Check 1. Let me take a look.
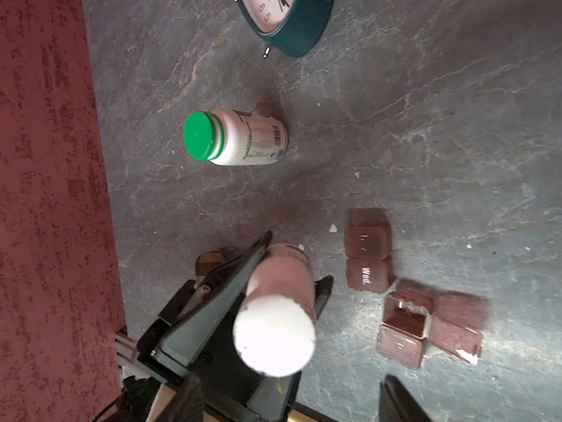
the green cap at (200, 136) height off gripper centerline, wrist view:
up by 2 cm
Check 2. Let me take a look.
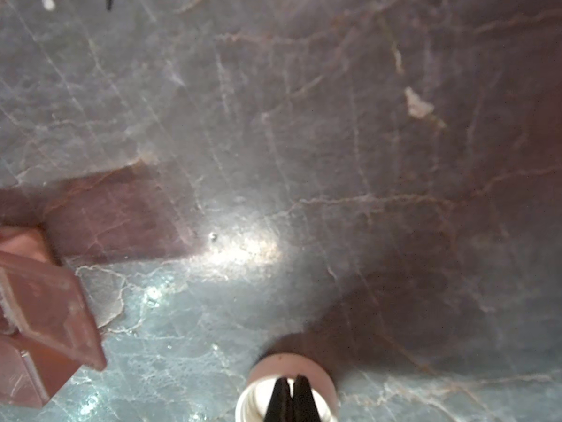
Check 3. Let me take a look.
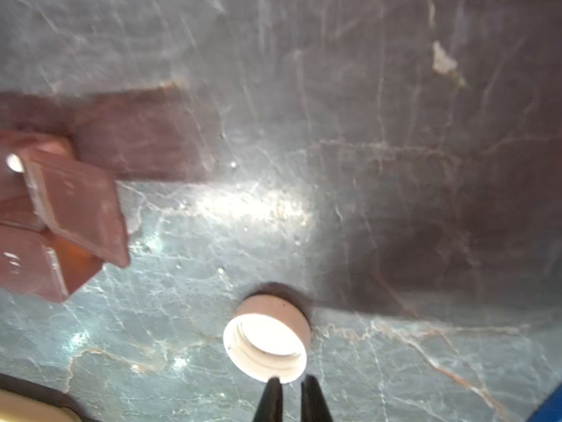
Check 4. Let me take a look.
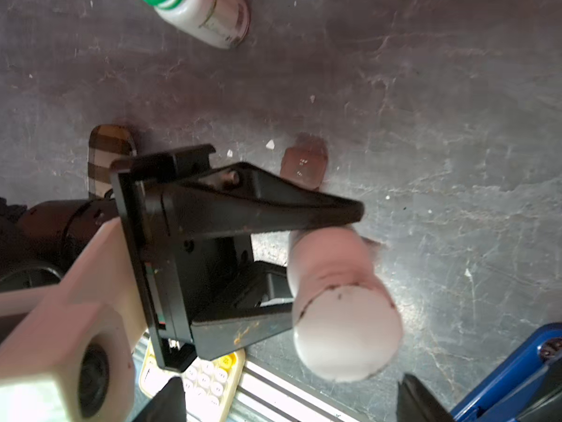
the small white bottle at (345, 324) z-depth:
9 cm
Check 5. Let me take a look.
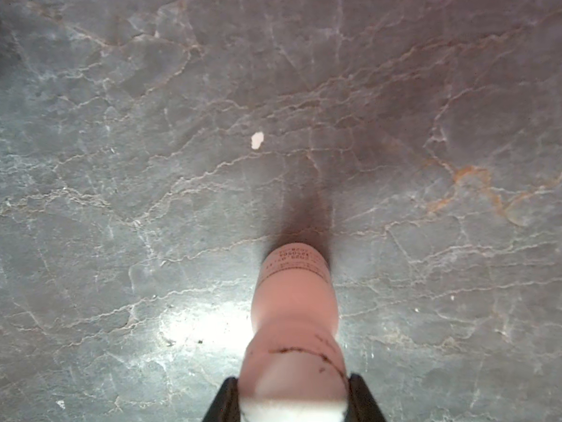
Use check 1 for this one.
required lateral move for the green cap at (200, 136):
left
